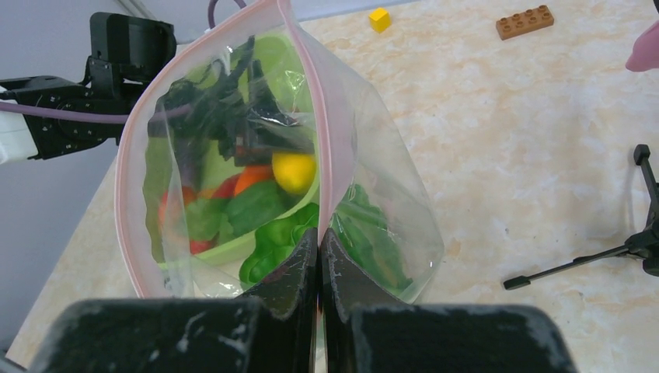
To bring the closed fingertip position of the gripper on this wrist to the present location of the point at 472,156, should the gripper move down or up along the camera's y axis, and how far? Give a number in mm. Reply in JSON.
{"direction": "up", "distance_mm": 59}

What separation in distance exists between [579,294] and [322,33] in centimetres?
55.7

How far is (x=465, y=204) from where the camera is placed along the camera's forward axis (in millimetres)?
383

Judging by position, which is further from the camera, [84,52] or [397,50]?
[84,52]

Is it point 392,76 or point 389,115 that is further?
point 392,76

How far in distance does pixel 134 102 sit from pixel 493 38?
0.466 metres

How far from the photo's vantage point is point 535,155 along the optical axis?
14.88 inches

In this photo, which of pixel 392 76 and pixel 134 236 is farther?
pixel 392 76

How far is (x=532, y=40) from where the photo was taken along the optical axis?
448 mm

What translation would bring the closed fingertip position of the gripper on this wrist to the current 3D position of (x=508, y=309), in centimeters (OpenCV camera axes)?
(2.2, -0.8, -11.6)

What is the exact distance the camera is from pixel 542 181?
36.3 cm

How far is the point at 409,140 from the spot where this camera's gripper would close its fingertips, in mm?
331

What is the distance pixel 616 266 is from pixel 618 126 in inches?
6.20

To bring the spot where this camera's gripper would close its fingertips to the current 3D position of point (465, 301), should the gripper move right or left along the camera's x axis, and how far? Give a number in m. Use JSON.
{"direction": "right", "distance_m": 0.142}

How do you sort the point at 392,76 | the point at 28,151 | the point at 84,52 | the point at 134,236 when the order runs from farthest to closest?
the point at 84,52
the point at 392,76
the point at 28,151
the point at 134,236

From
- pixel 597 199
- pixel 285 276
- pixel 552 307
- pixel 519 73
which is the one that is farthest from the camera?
pixel 519 73

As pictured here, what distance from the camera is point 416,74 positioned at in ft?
1.629

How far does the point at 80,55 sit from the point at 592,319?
92.1cm

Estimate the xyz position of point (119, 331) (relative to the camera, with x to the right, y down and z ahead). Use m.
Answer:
(-0.020, 0.013, 0.031)

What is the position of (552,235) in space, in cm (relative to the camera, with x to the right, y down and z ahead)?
(22.4, 4.7, 33.6)

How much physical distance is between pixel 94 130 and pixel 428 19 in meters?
0.493

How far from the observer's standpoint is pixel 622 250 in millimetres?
270

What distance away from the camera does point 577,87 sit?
39.6 cm

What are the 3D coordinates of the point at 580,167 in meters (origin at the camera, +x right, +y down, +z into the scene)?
(0.268, -0.023, 0.355)

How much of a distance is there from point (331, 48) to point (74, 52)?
0.523 m

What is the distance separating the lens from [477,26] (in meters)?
0.494

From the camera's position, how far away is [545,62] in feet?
1.398
